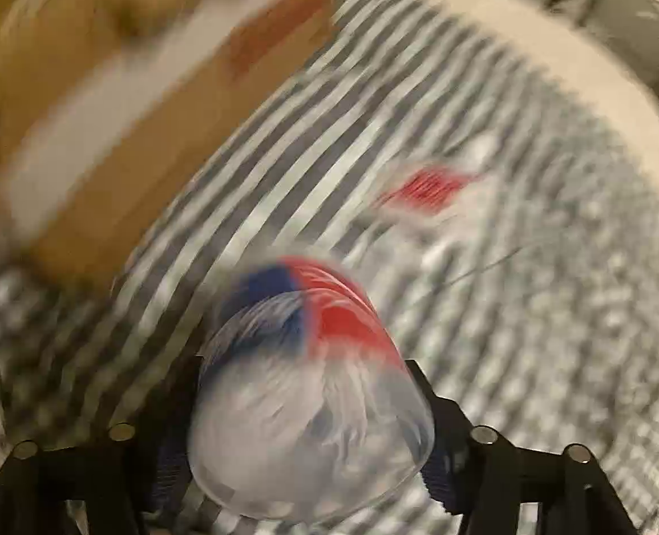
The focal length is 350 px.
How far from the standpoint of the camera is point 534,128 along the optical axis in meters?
0.233

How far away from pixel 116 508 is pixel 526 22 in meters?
0.564

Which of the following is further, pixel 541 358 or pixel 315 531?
pixel 541 358

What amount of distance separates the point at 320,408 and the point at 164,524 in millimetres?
138

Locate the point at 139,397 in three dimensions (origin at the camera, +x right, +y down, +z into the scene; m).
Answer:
(-0.093, 0.064, 0.147)

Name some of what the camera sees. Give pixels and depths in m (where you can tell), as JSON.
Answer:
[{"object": "checked bed cover", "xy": [532, 347], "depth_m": 0.182}, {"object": "clear tub", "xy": [310, 404]}]

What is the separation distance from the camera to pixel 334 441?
0.232ft

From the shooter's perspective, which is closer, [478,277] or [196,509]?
[196,509]

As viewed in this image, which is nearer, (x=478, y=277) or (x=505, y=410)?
(x=505, y=410)

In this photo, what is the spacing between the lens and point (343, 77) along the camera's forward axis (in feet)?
0.807

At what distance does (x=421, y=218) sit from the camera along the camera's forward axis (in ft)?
0.681

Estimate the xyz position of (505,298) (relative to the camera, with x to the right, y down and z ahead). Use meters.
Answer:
(0.107, 0.018, 0.193)

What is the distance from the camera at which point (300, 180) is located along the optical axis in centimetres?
20.4

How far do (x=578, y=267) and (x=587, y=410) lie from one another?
0.317 feet

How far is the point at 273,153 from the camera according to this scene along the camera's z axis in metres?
0.210

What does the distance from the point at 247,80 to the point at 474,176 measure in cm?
16.1

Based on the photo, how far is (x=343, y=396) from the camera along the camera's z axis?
7.2 cm

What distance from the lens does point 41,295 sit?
157 mm
